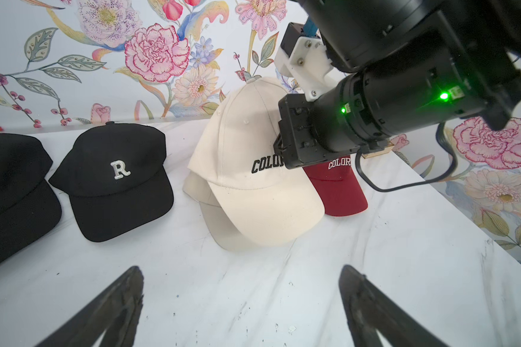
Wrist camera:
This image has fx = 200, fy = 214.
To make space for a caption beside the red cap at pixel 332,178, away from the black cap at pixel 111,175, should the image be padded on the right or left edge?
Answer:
Right.
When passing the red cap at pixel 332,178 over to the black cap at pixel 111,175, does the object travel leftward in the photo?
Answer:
Yes.
